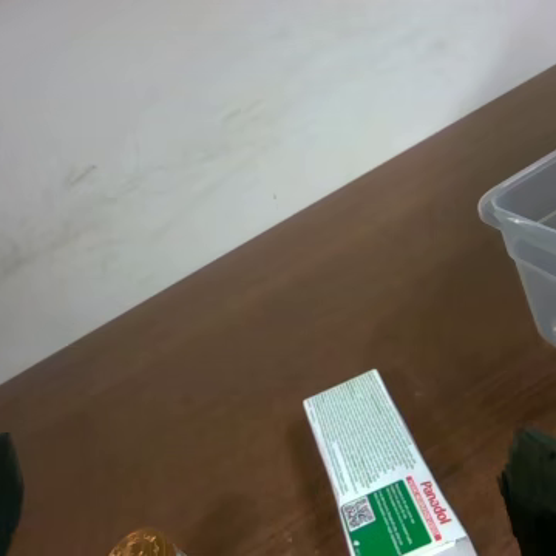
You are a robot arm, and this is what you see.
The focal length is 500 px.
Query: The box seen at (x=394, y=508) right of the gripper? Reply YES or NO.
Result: YES
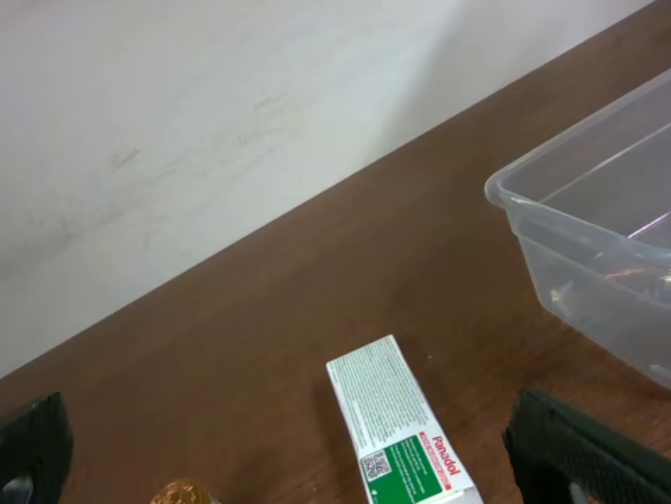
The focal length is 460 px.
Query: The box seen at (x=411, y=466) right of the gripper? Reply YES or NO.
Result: YES
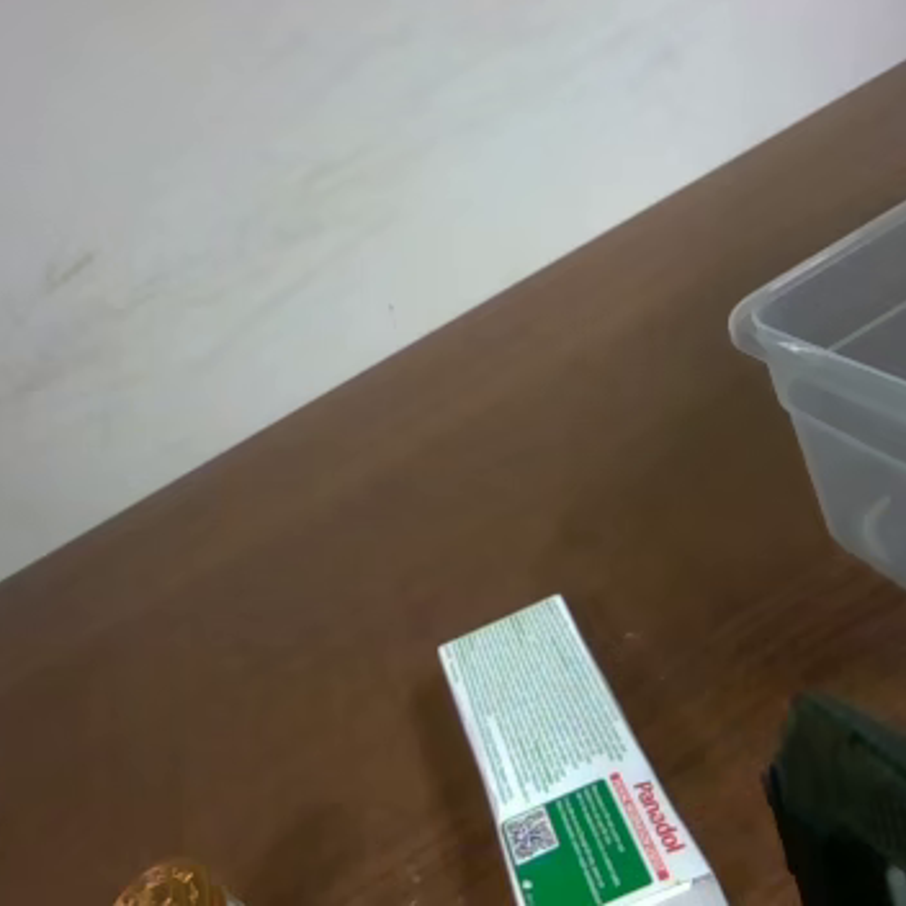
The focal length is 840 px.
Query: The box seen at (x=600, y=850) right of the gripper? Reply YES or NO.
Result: YES
